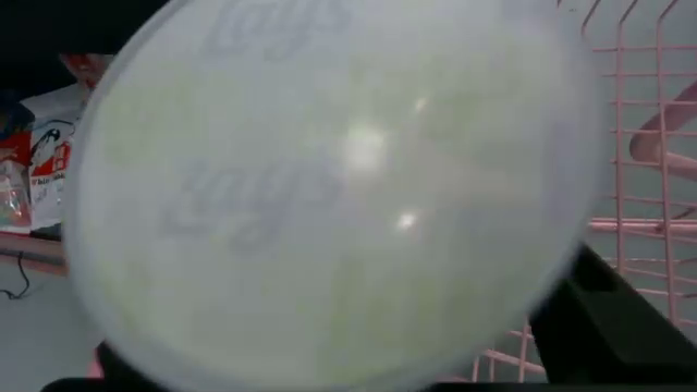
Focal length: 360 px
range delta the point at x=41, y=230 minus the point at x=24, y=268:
-72.4 cm
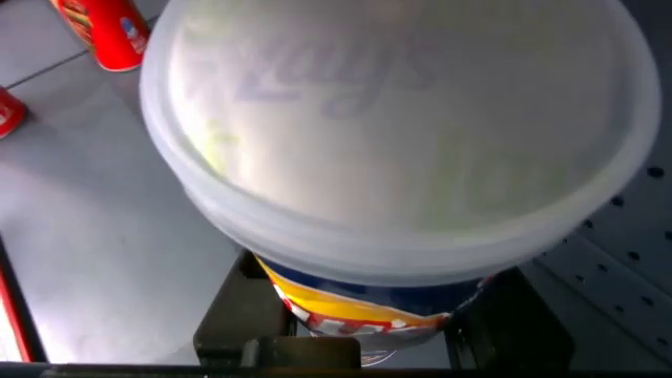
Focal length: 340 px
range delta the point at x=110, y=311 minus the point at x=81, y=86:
-12.7 cm
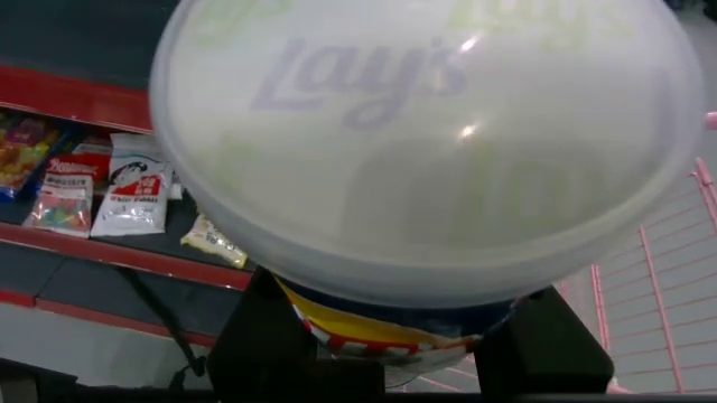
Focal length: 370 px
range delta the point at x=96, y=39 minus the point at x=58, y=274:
-69.8 cm
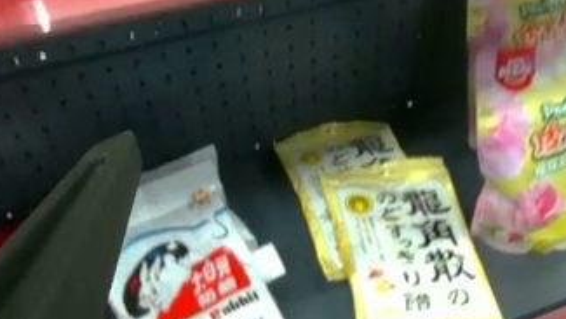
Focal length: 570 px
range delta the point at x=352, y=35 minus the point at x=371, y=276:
9.2 cm
